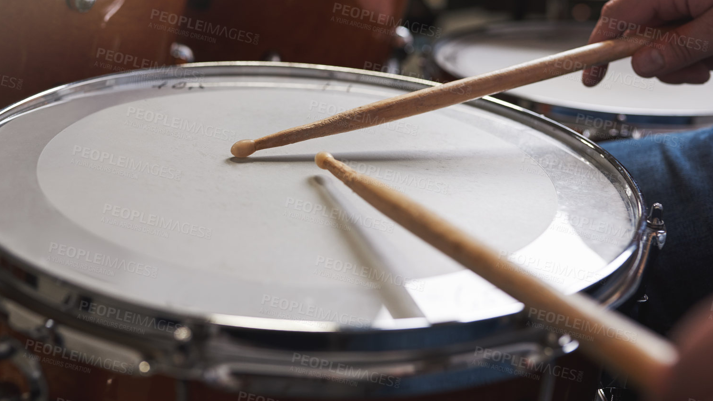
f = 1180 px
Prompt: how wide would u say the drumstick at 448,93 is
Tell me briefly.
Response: The span of the drumstick at 448,93 from edge to edge is 13 millimetres.

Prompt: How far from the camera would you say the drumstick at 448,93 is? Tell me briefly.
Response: Seen from the camera, the drumstick at 448,93 lies at a depth of 718 millimetres.

